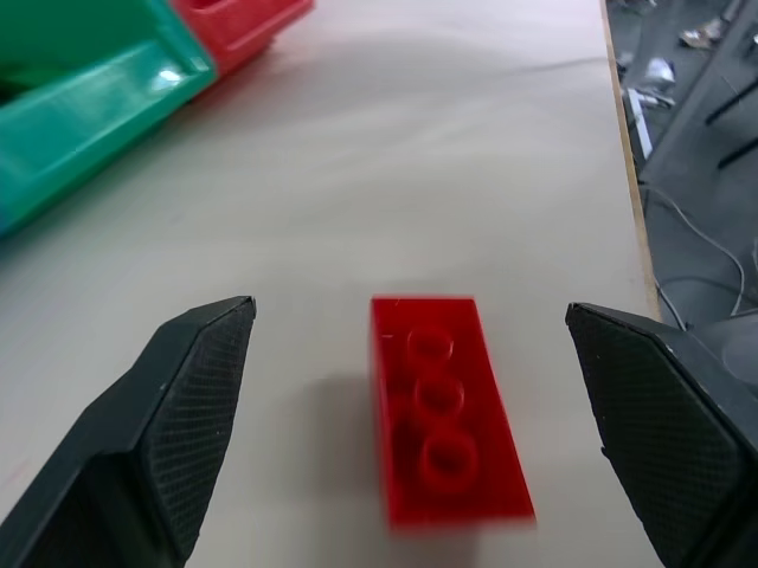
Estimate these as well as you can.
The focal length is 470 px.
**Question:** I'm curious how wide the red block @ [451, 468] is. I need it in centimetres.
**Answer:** 2.9cm

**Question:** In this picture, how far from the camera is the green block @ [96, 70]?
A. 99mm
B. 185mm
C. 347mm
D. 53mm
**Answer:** B. 185mm

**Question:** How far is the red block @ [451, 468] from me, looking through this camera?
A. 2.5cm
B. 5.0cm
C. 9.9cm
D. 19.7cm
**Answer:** C. 9.9cm

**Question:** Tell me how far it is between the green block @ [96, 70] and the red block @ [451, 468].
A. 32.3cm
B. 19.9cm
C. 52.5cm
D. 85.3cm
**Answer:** B. 19.9cm

